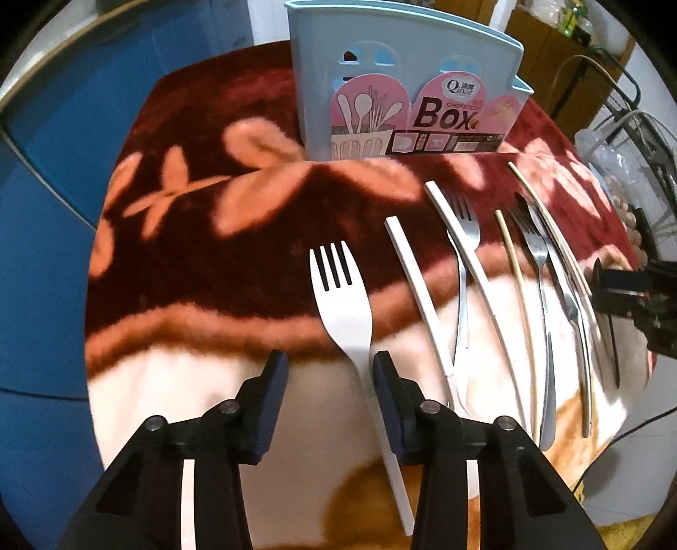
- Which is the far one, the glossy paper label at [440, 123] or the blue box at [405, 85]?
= glossy paper label
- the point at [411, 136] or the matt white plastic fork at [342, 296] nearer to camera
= matt white plastic fork at [342, 296]
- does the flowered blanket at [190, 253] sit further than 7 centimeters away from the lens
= yes
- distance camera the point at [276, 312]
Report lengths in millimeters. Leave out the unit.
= 133
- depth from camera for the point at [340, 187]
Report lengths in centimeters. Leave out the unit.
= 15.7
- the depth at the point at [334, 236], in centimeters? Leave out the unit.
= 14.5
